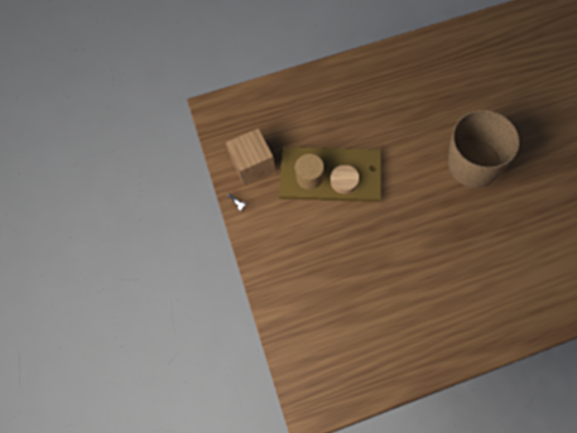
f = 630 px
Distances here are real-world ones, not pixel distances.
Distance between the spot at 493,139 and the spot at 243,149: 35.2 cm
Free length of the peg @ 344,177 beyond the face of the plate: 1.2 cm
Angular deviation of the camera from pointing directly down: 22°
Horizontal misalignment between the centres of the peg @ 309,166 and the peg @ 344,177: 4.9 cm
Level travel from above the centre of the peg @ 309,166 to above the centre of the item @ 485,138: 23.5 cm
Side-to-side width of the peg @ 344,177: 3.9 cm
